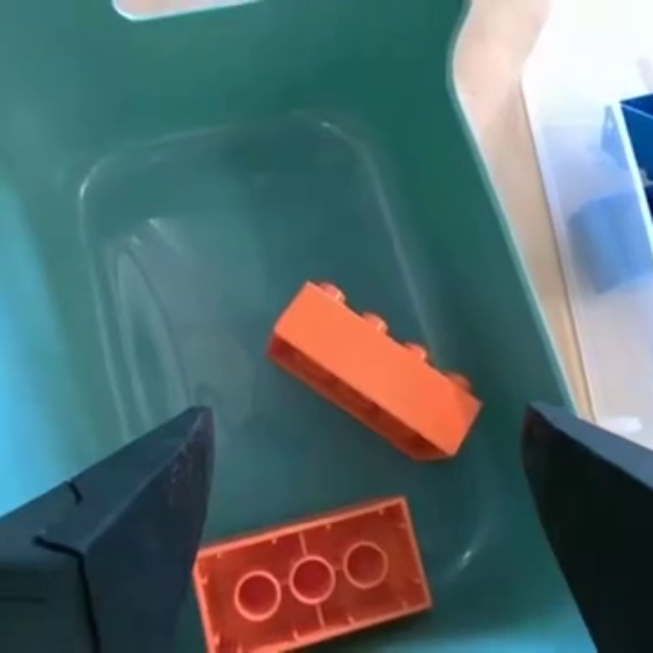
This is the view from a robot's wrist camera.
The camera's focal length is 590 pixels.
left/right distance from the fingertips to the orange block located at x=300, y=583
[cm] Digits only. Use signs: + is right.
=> -1.5
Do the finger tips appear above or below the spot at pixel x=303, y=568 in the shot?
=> above
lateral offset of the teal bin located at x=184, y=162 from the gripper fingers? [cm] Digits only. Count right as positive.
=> -5.9
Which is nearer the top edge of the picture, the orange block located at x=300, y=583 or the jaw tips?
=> the jaw tips
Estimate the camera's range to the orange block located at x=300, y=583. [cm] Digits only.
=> 17.0
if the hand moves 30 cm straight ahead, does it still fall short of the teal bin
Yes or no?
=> no
